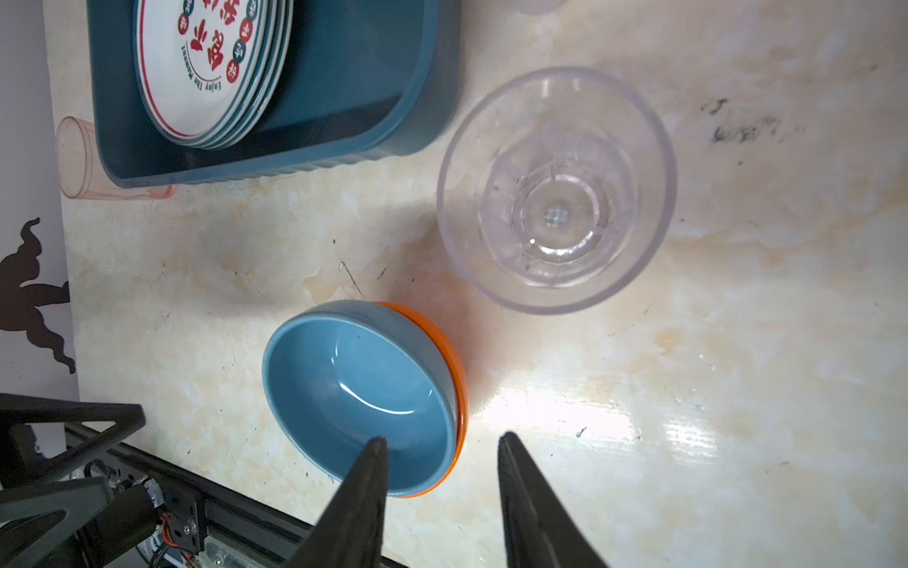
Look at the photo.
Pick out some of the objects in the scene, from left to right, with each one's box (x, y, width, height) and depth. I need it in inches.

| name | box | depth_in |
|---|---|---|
| dark blue plastic bin | [87, 0, 374, 187] | 9.8 |
| white plate | [136, 0, 129, 143] | 11.7 |
| white plate | [183, 0, 101, 149] | 9.2 |
| white plate | [210, 0, 84, 149] | 10.2 |
| light blue bowl | [263, 300, 194, 197] | 8.6 |

